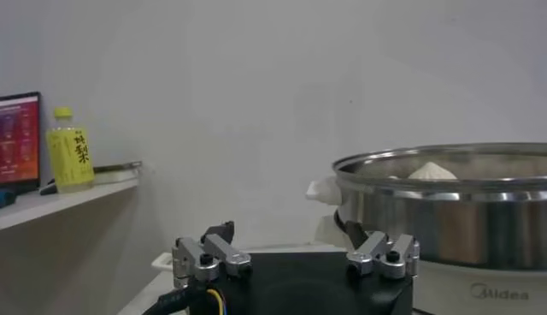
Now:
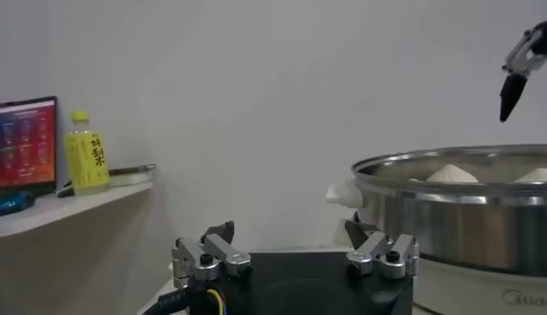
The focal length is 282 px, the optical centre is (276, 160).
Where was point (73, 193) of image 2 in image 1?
[56, 191]
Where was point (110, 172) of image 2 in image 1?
[95, 169]
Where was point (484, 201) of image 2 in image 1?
[457, 198]
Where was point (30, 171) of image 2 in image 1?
[13, 168]
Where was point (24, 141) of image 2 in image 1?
[6, 138]
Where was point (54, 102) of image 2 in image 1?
[37, 98]
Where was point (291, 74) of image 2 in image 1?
[278, 72]
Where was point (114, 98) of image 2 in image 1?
[100, 94]
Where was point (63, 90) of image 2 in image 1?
[47, 86]
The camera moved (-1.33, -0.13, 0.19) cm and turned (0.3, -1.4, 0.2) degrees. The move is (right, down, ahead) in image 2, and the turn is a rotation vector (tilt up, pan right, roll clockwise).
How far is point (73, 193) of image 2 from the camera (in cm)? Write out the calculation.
Match in image 1: (56, 191)
Lens distortion: small
With the camera's turn undone = (56, 191) rotated by (-0.3, 1.4, -0.2) degrees = (67, 193)
Disparity in x = 67 - 73 = -6 px, too small to triangulate
Depth ≈ 57.1 cm
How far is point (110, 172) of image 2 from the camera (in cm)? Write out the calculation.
Match in image 1: (95, 169)
Lens distortion: small
With the camera's turn undone = (95, 169) rotated by (-0.3, 1.4, -0.2) degrees = (105, 171)
Disparity in x = 105 - 110 = -5 px, too small to triangulate
Depth ≈ 61.7 cm
